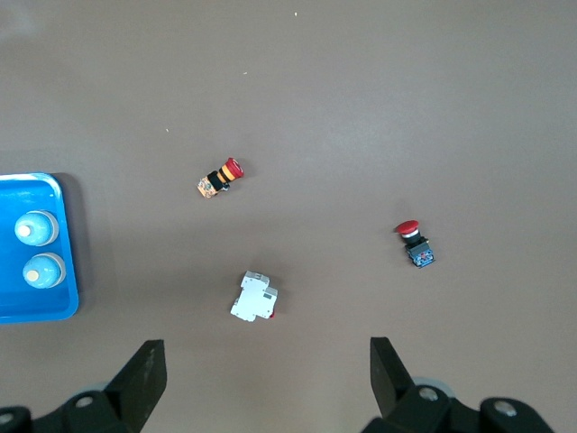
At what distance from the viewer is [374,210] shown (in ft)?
2.027

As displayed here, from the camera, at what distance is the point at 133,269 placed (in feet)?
2.096

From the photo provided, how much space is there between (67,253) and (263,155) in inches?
15.10

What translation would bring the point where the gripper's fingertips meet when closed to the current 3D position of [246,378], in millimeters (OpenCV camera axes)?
(-73, 246, 499)

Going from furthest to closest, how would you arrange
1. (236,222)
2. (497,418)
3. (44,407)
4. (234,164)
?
(44,407)
(236,222)
(234,164)
(497,418)

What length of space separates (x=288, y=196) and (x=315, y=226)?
0.072 metres

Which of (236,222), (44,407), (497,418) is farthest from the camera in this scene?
(44,407)

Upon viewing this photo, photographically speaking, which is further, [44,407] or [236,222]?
[44,407]

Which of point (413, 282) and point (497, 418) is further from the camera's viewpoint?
point (413, 282)

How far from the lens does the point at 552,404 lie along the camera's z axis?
657mm

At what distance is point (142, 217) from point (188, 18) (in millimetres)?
351

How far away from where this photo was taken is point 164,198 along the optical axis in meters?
0.621

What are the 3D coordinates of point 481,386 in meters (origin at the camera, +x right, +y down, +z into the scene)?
(0.363, 0.320, 0.656)

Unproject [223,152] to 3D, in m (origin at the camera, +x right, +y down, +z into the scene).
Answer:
(-0.118, -0.115, 0.609)

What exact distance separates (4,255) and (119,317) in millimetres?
237

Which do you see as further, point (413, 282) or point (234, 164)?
point (413, 282)

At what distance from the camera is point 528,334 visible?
0.641 meters

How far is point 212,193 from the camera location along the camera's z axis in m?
0.591

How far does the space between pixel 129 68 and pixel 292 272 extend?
45.5 cm

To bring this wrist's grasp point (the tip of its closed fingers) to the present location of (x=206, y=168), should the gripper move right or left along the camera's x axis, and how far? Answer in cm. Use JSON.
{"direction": "left", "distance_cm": 13.8}

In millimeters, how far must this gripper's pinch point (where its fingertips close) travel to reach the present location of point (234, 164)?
450

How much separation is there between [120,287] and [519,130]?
0.765m

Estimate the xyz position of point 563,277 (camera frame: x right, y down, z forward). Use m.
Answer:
(0.494, 0.108, 0.626)

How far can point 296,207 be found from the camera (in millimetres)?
620

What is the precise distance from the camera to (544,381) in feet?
2.139

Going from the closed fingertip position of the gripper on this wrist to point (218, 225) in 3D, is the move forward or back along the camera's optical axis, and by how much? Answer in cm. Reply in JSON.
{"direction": "forward", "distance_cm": 46.2}

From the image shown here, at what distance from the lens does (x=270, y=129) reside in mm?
603
